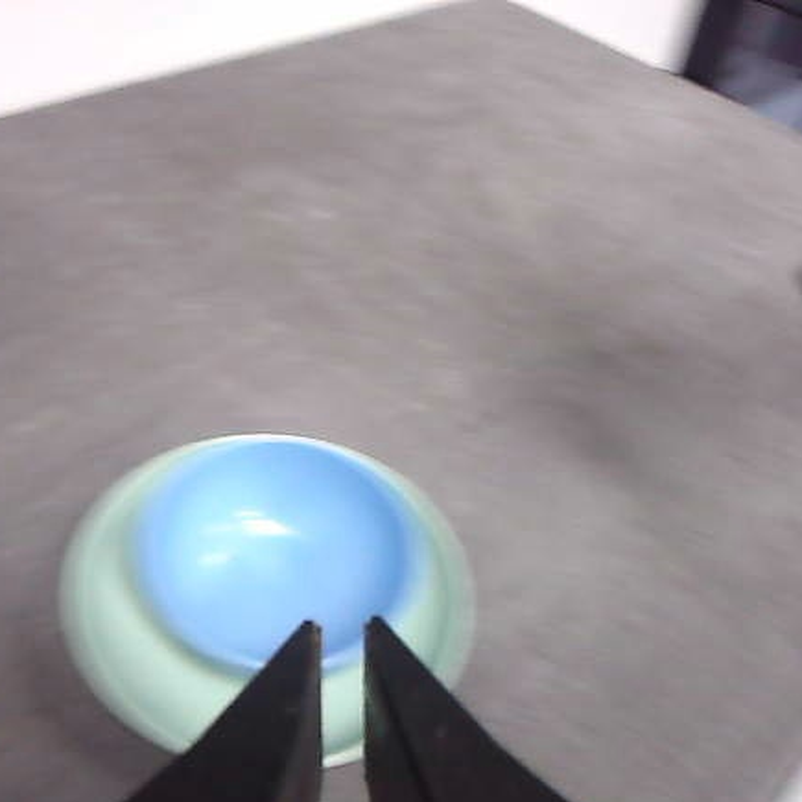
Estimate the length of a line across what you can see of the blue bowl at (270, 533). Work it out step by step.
True size ~ 15.1 cm
Opposite edges: (131, 553), (424, 553)
Size in pixels = 424 - 131 = 293 px
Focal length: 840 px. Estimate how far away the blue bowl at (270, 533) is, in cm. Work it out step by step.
Distance from the camera = focal length * true size / size in pixels = 840 * 15.1 / 293 = 43.3 cm
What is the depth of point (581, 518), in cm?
51.2
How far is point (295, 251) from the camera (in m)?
0.67
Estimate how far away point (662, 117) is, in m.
0.91
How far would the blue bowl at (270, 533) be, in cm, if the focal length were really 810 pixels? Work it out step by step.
Distance from the camera = focal length * true size / size in pixels = 810 * 15.1 / 293 = 41.7 cm
